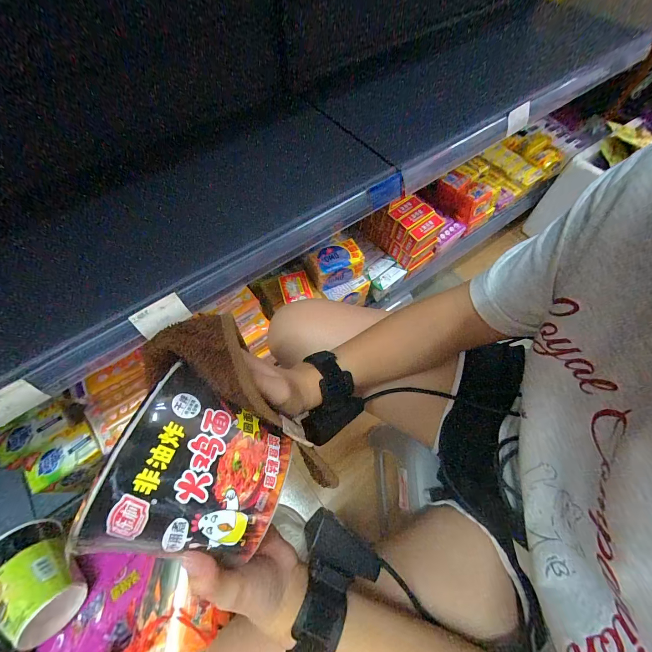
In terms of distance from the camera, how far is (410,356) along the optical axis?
358 millimetres

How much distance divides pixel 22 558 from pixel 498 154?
4.746 feet

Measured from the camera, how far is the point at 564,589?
225mm

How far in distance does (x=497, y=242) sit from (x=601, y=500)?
3.574 feet

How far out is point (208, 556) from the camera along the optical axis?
0.198 metres

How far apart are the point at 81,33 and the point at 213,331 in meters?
0.240

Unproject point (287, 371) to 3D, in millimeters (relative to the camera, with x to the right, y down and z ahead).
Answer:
(-37, 44, 302)

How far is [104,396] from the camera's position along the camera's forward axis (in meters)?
0.581

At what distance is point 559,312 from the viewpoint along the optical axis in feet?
0.811

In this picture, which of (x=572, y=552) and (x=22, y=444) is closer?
(x=572, y=552)

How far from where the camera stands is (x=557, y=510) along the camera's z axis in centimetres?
25.4

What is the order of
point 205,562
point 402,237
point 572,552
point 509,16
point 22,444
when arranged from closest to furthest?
point 205,562 → point 572,552 → point 509,16 → point 22,444 → point 402,237

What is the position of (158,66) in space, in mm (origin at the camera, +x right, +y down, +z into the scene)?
(-143, -222, 268)

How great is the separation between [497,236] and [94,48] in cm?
115.6

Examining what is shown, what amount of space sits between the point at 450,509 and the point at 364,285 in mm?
463

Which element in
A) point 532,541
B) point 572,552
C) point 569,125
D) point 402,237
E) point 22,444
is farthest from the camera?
point 569,125

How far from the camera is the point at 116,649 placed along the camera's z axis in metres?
0.444

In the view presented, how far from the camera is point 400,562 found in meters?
0.339

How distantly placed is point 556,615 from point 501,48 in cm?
74.0

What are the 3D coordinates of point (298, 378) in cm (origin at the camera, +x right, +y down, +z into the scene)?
(-2.6, 5.1, 30.2)

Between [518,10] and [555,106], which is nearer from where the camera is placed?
[518,10]

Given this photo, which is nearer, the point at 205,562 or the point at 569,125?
the point at 205,562

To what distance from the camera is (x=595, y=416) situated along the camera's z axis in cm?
23.1
